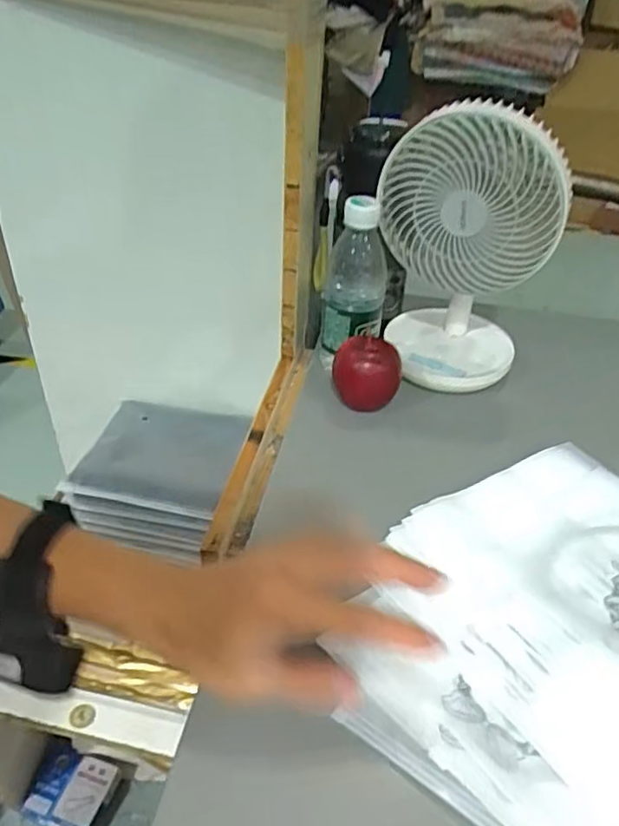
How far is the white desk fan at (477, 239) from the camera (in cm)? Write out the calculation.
Edges: (513, 107), (406, 379)
True size ~ 28.0 cm
Size in the image = sqrt((513 - 406)**2 + (379 - 107)**2) = 292 px
Focal length ~ 630 px
Distance = focal length * true size / size in the image = 630 * 28.0 / 292 = 60.4 cm
